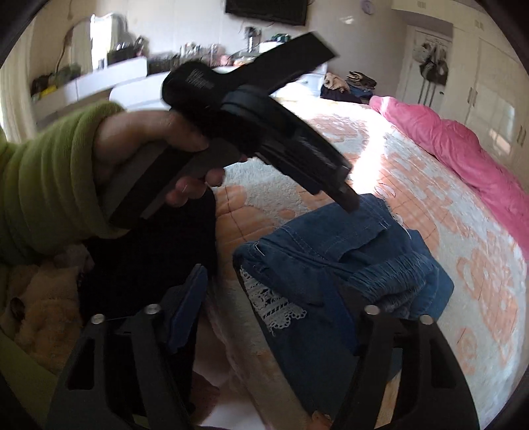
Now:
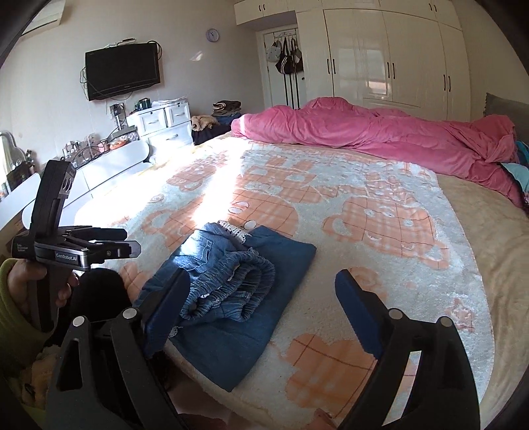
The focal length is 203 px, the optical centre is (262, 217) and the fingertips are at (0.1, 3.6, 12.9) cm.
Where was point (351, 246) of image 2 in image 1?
[471, 302]
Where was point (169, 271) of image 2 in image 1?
[322, 235]
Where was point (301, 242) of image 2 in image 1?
[446, 273]
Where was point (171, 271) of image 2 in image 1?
[325, 236]
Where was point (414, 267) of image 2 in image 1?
[494, 352]
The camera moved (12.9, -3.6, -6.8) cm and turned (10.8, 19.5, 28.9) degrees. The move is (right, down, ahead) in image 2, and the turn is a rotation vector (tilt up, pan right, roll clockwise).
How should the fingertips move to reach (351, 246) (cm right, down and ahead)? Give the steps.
Match in image 1: (471, 302)
Lens distortion: too large to triangulate
Estimated depth ≈ 31.1 cm
Right of the camera ≈ 14.7 cm
Down from the camera ≈ 4.8 cm
From the fingertips = (right, down, depth) − fingertips = (14.7, 4.8, 31.1) − (0.1, 3.6, 12.9) = (14.6, 1.2, 18.2) cm
If I closed now, would that point be between the fingertips? no
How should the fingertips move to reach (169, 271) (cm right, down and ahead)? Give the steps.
Match in image 1: (322, 235)
Lens distortion: too large to triangulate
Estimated depth ≈ 25.2 cm
Right of the camera ≈ -12.9 cm
Down from the camera ≈ 7.5 cm
From the fingertips = (right, down, depth) − fingertips = (-12.9, 7.5, 25.2) − (0.1, 3.6, 12.9) = (-13.0, 3.9, 12.3) cm
If I closed now, would that point be between the fingertips? no
